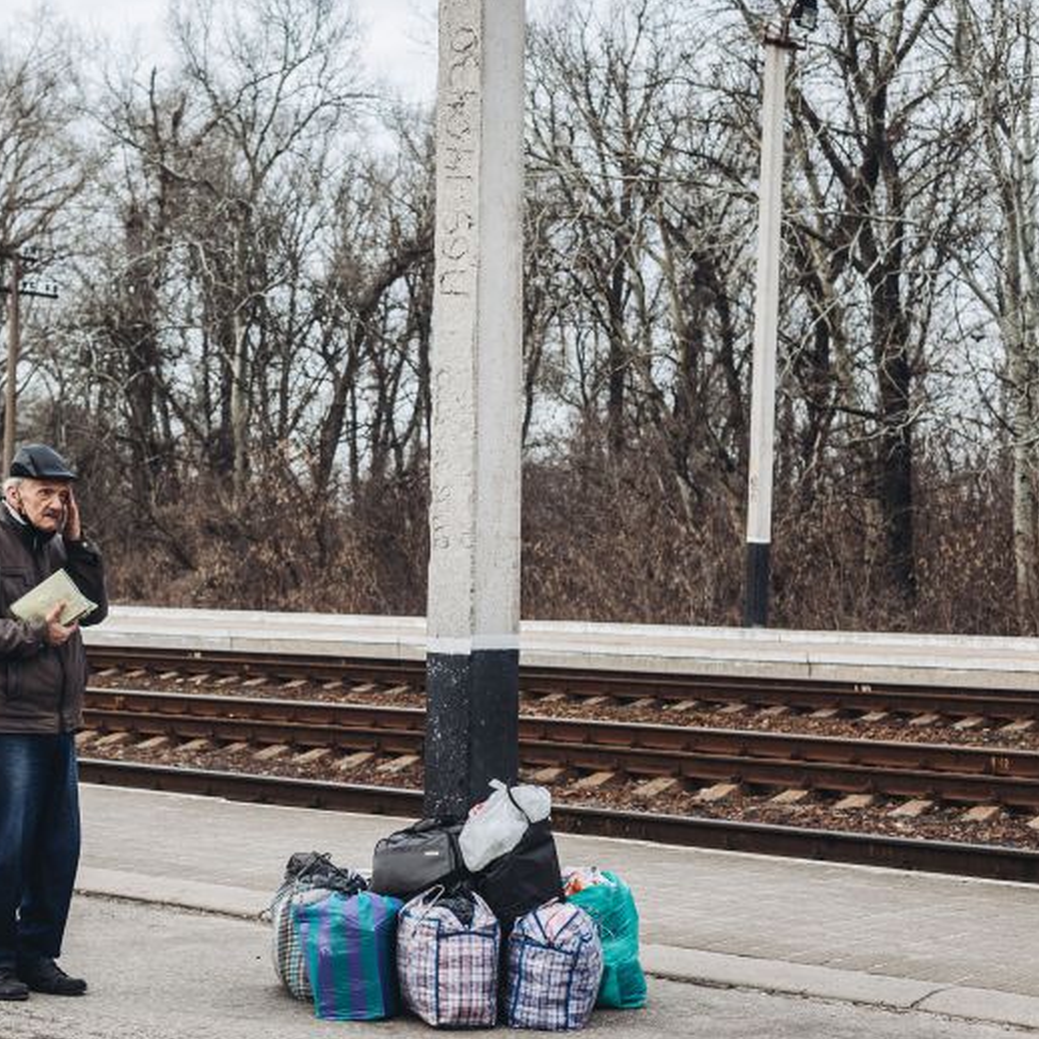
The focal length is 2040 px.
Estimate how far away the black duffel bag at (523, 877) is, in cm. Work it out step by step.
Opposite edges: (477, 892), (555, 842)
True span ≈ 30.7 cm
Span in pixels = √((555 − 477)² + (892 − 842)²) = 93 px
Distance from the camera = focal length × true span / span in pixels = 2040 × 30.7 / 93 = 673.4 cm
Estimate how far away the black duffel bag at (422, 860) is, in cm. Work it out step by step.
Opposite edges: (368, 880), (458, 845)
True span ≈ 32.4 cm
Span in pixels = √((458 − 368)² + (880 − 845)²) = 97 px
Distance from the camera = focal length × true span / span in pixels = 2040 × 32.4 / 97 = 681.4 cm
